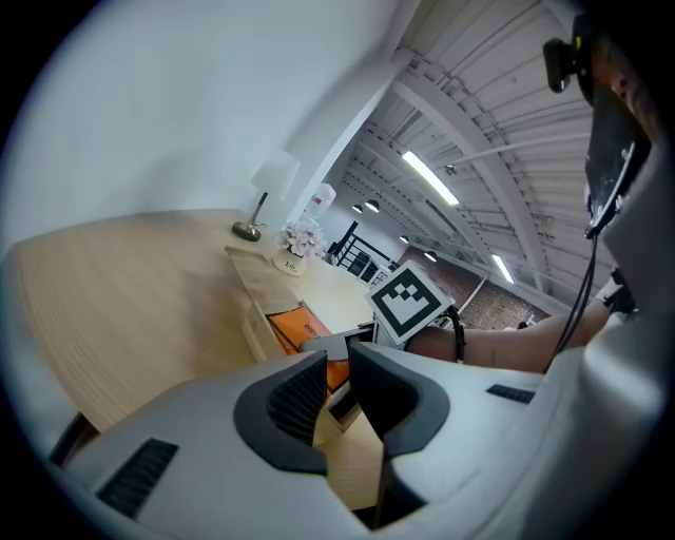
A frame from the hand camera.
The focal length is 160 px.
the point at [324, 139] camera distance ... 3.3 ft.
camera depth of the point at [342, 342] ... 0.6 ft.
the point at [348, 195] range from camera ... 15.6 ft.
